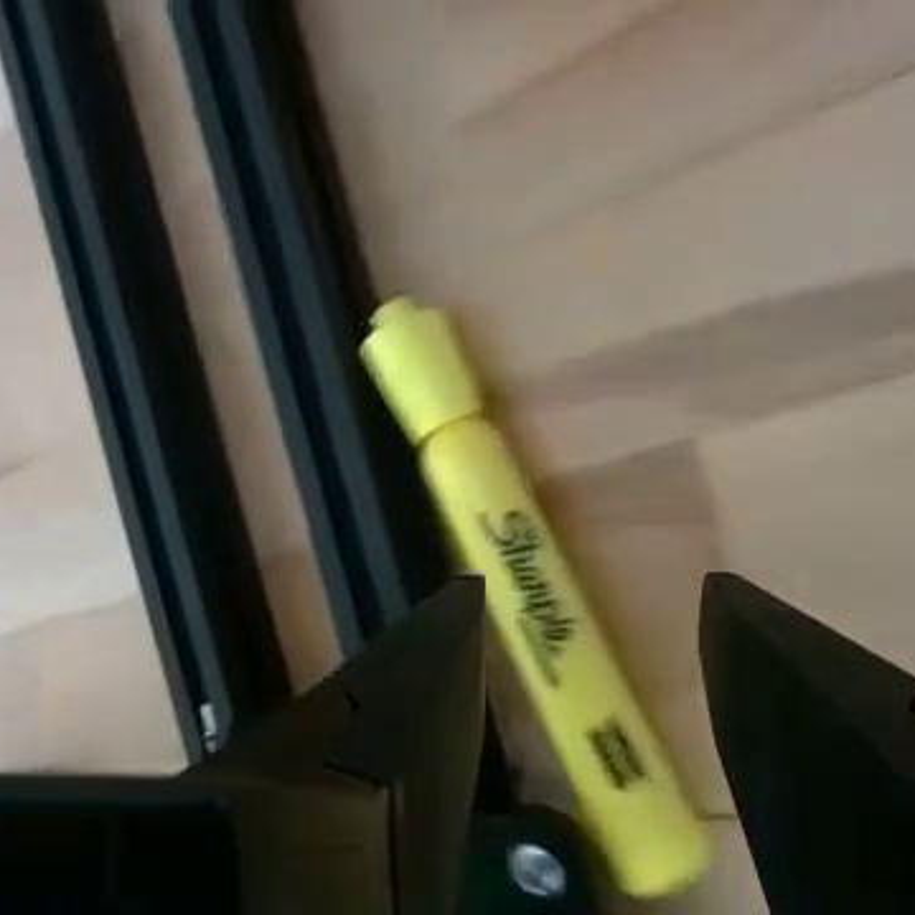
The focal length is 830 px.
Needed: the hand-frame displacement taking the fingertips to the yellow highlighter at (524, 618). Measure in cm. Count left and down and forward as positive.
[+0.4, +3.2, +5.1]
